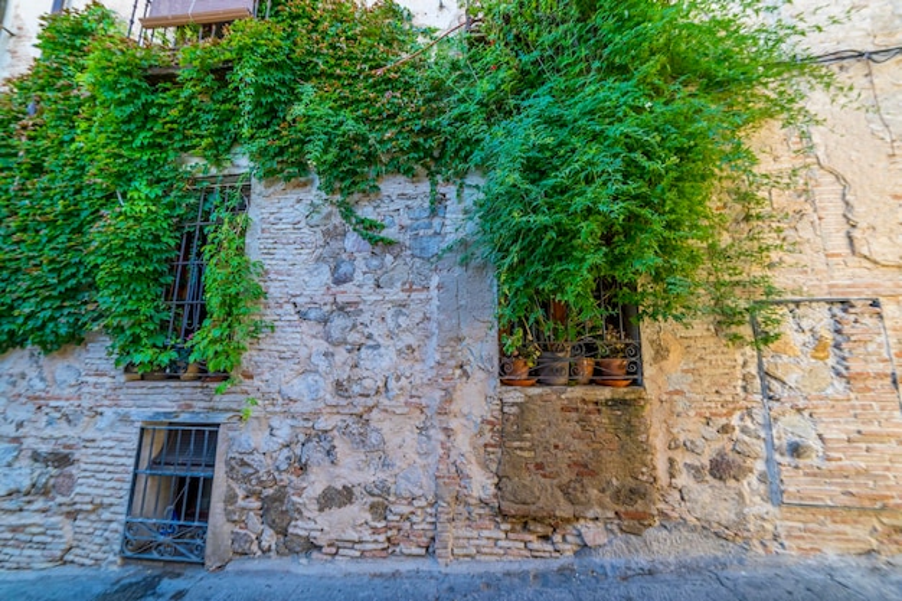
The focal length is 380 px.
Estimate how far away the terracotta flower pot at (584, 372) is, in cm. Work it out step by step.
Edge pixels: (583, 356), (583, 384)
True size ≈ 22.5 cm
Size in pixels = 384 - 356 = 28 px
Depth = focal length * true size / size in pixels = 380 * 22.5 / 28 = 305.4 cm
